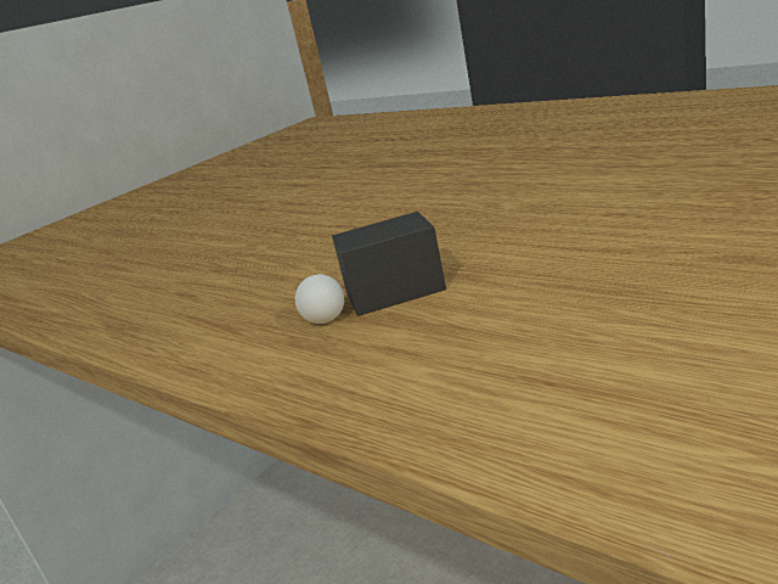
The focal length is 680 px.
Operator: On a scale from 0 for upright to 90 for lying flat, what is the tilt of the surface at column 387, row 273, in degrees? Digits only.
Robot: 0
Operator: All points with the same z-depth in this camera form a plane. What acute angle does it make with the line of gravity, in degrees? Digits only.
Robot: 24
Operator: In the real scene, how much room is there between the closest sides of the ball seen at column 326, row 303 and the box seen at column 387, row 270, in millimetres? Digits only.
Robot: 6
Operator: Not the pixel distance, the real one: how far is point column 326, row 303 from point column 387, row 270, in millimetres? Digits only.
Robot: 60
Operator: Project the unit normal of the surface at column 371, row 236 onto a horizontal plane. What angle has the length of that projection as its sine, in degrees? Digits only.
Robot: 1
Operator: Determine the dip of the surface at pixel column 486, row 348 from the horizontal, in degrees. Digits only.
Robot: 0
